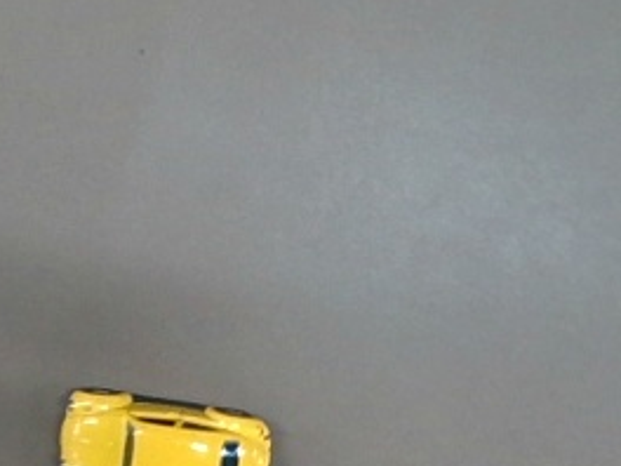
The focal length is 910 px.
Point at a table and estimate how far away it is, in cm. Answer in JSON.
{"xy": [570, 118], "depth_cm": 45.9}
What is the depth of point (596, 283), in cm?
46.8
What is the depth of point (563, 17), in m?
0.453
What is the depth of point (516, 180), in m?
0.462
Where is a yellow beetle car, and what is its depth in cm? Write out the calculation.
Location: (170, 445)
Opposite edges: (59, 432), (271, 464)
Size in the image = sqrt((271 - 59)^2 + (464 - 432)^2) = 214 px
True size: about 10.4 cm
Distance = focal length * true size / size in the image = 910 * 10.4 / 214 = 44.2 cm
